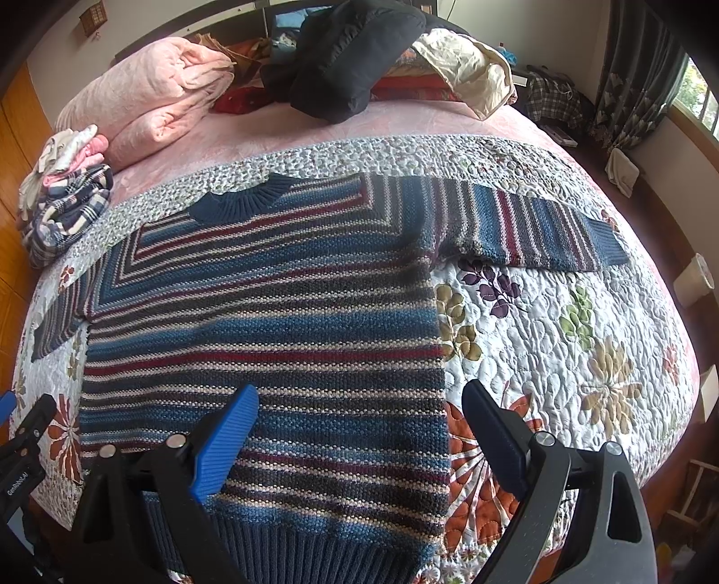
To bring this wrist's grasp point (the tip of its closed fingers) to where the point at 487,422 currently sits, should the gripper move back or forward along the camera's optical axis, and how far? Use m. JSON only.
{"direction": "back", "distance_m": 0.041}

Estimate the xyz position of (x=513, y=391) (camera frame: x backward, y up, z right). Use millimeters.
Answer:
(-237, -86, 154)

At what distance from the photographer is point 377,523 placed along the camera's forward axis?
183 mm

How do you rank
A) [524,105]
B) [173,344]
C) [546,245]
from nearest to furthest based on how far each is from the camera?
[173,344] < [546,245] < [524,105]

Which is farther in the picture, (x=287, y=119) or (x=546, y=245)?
(x=287, y=119)

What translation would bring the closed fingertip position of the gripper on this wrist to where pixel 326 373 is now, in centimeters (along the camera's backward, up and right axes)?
(-12.7, -2.7, -3.3)

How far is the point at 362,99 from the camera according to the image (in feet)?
1.538

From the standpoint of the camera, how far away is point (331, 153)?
1.483ft

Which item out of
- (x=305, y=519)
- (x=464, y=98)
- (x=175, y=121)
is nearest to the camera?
(x=305, y=519)

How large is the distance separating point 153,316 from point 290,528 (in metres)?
0.303

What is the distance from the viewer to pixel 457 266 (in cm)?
31.4

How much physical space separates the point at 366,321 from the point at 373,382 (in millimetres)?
63

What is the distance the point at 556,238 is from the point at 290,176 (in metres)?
0.438

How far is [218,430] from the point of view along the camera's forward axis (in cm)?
7.8

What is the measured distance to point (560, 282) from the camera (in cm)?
29.4

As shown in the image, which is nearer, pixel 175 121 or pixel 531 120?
pixel 175 121

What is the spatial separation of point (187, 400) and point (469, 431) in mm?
286

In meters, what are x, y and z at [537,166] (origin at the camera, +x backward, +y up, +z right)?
(-0.401, 0.269, 0.343)

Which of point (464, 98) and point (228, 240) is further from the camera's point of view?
point (464, 98)

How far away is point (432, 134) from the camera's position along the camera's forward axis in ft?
1.539

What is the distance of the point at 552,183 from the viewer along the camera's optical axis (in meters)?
0.385

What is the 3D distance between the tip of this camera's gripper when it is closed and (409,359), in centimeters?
13.0

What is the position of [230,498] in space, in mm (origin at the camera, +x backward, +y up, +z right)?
(-193, -182, -123)

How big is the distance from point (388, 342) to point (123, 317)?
0.378m

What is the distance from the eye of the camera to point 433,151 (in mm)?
432

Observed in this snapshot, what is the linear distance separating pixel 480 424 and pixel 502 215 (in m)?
0.340

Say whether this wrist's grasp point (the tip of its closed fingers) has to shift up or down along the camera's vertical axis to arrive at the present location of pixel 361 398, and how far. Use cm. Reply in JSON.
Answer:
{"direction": "down", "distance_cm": 4.7}
